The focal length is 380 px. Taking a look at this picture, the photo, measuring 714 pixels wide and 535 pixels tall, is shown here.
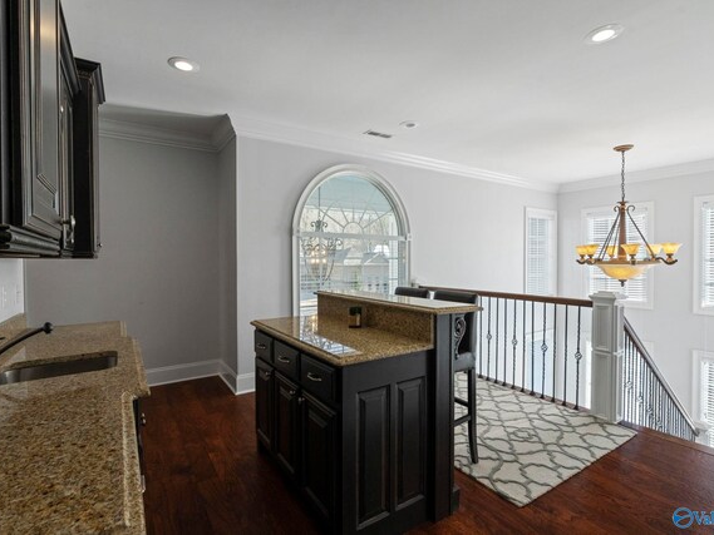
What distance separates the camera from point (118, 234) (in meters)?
3.86

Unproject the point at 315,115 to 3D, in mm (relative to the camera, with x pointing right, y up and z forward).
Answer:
(-423, 1543, 3842)

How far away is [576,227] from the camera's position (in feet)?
23.3

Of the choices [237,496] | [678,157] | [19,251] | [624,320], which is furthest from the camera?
[678,157]

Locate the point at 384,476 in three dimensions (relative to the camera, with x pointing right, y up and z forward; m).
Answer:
(0.13, -1.03, 1.86)

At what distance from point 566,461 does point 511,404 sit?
101cm

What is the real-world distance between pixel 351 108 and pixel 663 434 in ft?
12.4

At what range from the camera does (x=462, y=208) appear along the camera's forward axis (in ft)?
19.5

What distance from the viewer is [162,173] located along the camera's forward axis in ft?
13.3

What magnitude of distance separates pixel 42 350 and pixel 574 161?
639 centimetres

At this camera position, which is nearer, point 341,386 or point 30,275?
point 341,386

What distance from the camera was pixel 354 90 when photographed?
327cm

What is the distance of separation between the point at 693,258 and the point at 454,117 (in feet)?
14.7

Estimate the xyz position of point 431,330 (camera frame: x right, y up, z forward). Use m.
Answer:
(0.39, -0.33, 2.00)

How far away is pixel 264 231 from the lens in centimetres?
402

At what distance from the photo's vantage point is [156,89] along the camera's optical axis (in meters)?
3.16

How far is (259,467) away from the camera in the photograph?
2.51m

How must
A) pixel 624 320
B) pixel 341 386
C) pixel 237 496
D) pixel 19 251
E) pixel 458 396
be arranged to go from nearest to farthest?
pixel 19 251 < pixel 341 386 < pixel 237 496 < pixel 624 320 < pixel 458 396

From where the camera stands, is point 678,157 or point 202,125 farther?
point 678,157

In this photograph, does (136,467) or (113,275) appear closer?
(136,467)

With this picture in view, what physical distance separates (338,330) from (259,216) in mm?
2067

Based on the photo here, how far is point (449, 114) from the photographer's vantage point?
3825 mm

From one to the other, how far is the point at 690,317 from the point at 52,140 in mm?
7451
